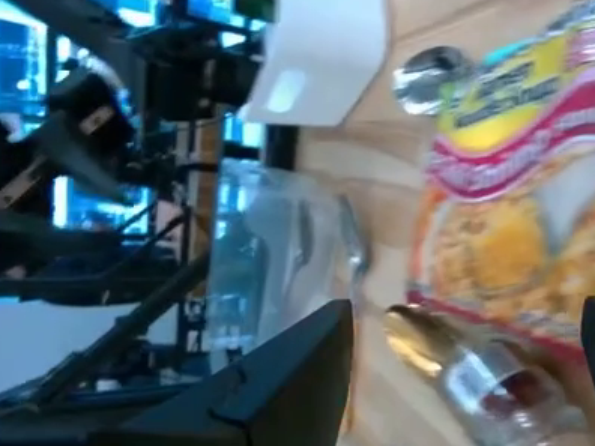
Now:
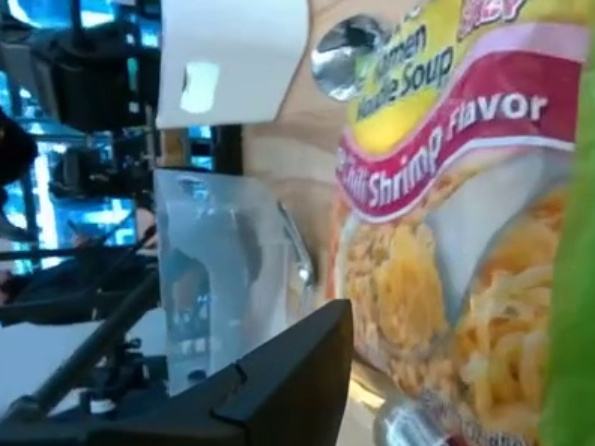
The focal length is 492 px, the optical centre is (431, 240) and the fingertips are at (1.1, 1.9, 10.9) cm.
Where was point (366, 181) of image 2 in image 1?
[466, 173]
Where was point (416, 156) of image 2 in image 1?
[522, 151]
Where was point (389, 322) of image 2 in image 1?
[487, 273]
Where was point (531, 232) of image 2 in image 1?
out of view
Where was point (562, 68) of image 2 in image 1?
out of view
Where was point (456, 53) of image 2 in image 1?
[561, 80]
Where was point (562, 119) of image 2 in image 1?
out of view
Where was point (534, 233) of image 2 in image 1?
out of view
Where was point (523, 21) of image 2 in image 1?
out of view
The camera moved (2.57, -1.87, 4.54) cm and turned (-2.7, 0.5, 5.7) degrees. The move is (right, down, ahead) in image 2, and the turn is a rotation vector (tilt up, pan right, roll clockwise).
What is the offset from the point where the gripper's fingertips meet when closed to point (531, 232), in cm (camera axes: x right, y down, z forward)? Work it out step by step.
Same point in image 1: out of view, so can't triangulate
Estimated depth ≈ 9.4 cm
Right of the camera = (x - centre x) × depth / focal length = (531 - 431) × 9.4 / 492 = 1.9 cm
Down from the camera = (y - centre y) × depth / focal length = (232 - 240) × 9.4 / 492 = -0.2 cm
Offset = (right, down, depth) - fingertips = (1.9, -0.2, 9.4) - (1.1, 1.9, 10.9) = (0.8, -2.1, -1.5) cm
If I closed now, would that point be between the fingertips? no
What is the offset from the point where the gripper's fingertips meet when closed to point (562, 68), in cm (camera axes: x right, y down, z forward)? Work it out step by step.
Same point in image 1: out of view, so can't triangulate
Estimated depth ≈ 8.9 cm
Right of the camera = (x - centre x) × depth / focal length = (562 - 431) × 8.9 / 492 = 2.4 cm
Down from the camera = (y - centre y) × depth / focal length = (68 - 240) × 8.9 / 492 = -3.1 cm
Offset = (right, down, depth) - fingertips = (2.4, -3.1, 8.9) - (1.1, 1.9, 10.9) = (1.3, -5.0, -2.0) cm
If I closed now, would that point be between the fingertips? no
